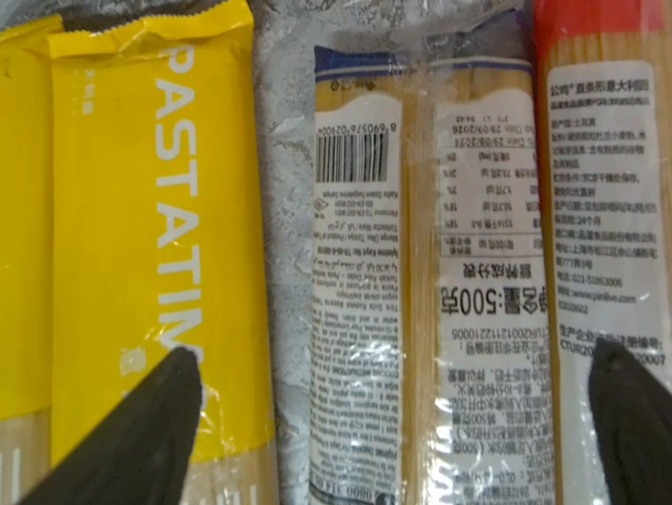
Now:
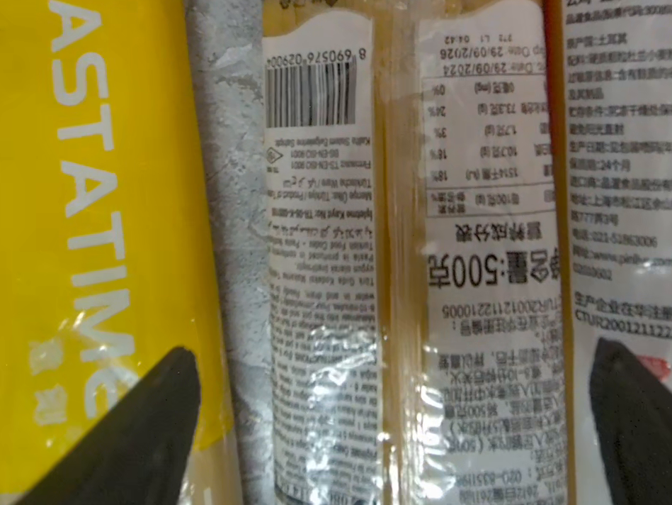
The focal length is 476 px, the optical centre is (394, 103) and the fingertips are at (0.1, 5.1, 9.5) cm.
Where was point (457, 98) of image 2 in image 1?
[465, 164]
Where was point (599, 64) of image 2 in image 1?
[575, 141]
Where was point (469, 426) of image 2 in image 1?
[472, 431]
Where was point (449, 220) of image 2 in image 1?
[458, 259]
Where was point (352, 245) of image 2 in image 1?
[381, 277]
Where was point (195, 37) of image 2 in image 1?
[259, 109]
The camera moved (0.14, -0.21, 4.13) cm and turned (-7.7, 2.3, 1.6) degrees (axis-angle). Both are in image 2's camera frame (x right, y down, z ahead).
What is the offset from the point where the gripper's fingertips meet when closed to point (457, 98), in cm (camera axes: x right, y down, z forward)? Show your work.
Same point in image 1: (465, 164)
Lens distortion: small
Without the rotation = (465, 164) rotated by (7.7, -2.3, -1.6) degrees = (446, 98)
Parallax in x = 446 - 457 = -11 px
Pixels from centre = 446 - 394 = 52 px
Depth = (focal length · move right - pixels from centre · move ahead) / parallax = (476 · 0.14 - 52 · 4.13) / (-11) = (66.64 - 214.76) / (-11) = -148.12 / (-11) = 13.5 cm
Right of the camera = (x - centre x) · depth / focal length = (457 - 394) · 13.5 / 476 = 1.8 cm
Down from the camera = (y - centre y) · depth / focal length = (98 - 103) · 13.5 / 476 = -0.1 cm
From the fingertips = (right, down, depth) - fingertips = (1.8, -0.1, 13.5) - (0.1, 5.1, 9.5) = (1.7, -5.2, 4.0) cm
Would the fingertips close on that exact spot? no
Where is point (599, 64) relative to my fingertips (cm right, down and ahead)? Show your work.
Same point in image 1: (575, 141)
Lens distortion: small
Without the rotation = (575, 141) rotated by (7.7, -2.3, -1.6) degrees = (553, 72)
Parallax in x = 553 - 599 = -46 px
Pixels from centre = 553 - 394 = 159 px
Depth = (focal length · move right - pixels from centre · move ahead) / parallax = (476 · 0.14 - 159 · 4.13) / (-46) = (66.64 - 656.67) / (-46) = -590.03 / (-46) = 12.8 cm
Right of the camera = (x - centre x) · depth / focal length = (599 - 394) · 12.8 / 476 = 5.5 cm
Down from the camera = (y - centre y) · depth / focal length = (64 - 103) · 12.8 / 476 = -1.0 cm
From the fingertips = (right, down, depth) - fingertips = (5.5, -1.0, 12.8) - (0.1, 5.1, 9.5) = (5.4, -6.1, 3.3) cm
Would the fingertips close on that exact spot? no
